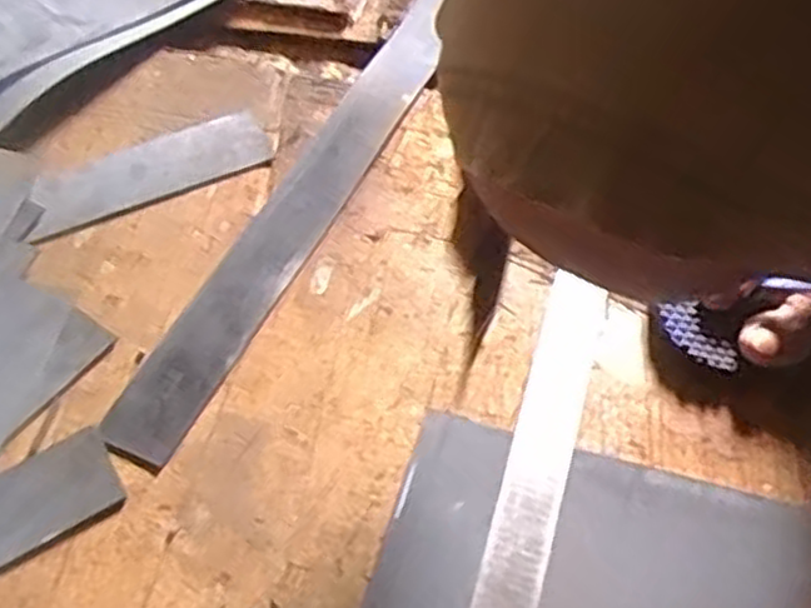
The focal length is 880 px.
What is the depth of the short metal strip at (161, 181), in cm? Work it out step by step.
Opposite edges: (36, 220), (271, 138)
Real size ≈ 17.8 cm
Size in pixels = √((271 − 36)² + (220 − 138)²) = 249 px
Distance from the camera = focal length × real size ÷ size in pixels = 880 × 17.8 ÷ 249 = 62.9 cm
